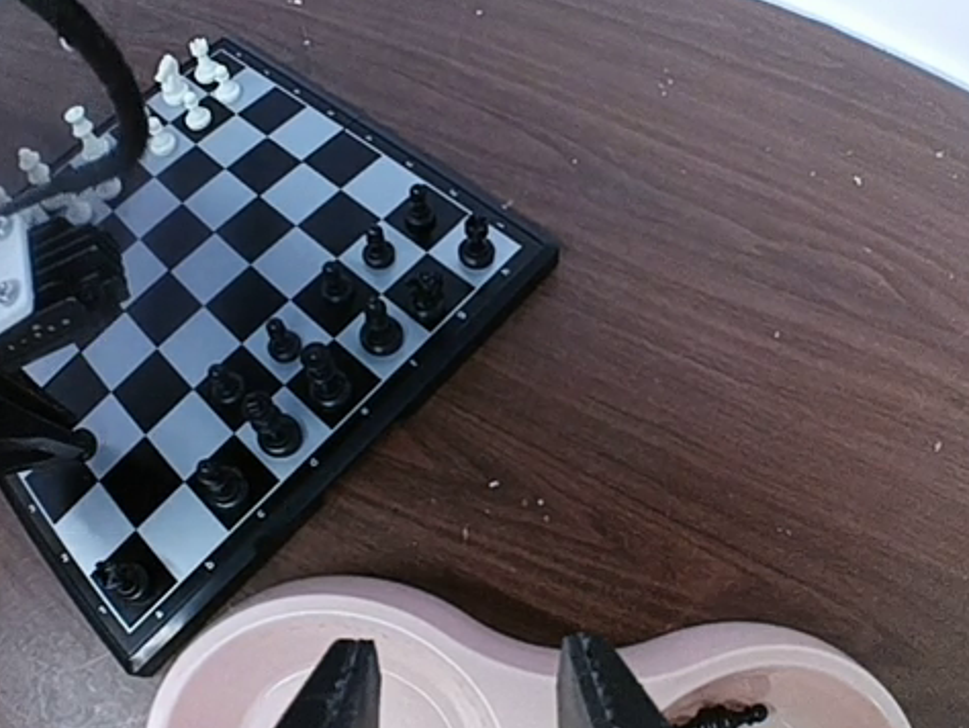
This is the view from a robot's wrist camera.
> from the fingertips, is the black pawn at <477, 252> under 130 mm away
No
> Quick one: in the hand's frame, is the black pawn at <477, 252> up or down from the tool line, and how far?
25 mm down
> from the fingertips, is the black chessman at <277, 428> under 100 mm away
No
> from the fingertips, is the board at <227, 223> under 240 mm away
No
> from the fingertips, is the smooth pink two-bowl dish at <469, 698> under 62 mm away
No
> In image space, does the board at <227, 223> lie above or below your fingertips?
Above
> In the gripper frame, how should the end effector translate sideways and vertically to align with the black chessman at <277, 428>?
75 mm left, 67 mm down
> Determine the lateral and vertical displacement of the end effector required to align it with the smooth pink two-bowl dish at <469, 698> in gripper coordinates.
2 mm right, 124 mm down
